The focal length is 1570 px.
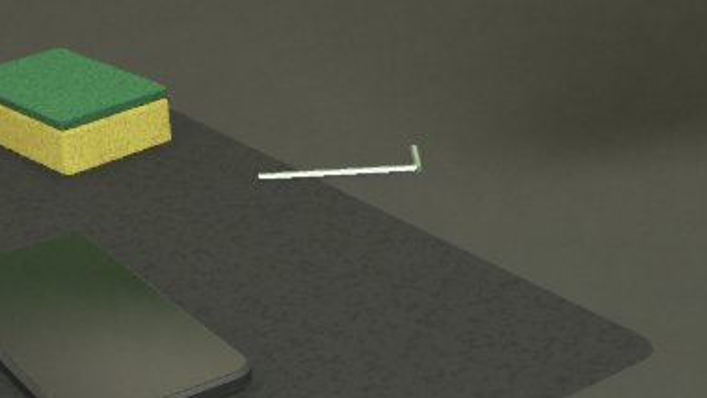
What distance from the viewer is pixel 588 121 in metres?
0.79

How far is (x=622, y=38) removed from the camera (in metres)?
0.90

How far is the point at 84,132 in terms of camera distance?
2.443ft

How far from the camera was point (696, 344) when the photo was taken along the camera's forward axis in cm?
57.7
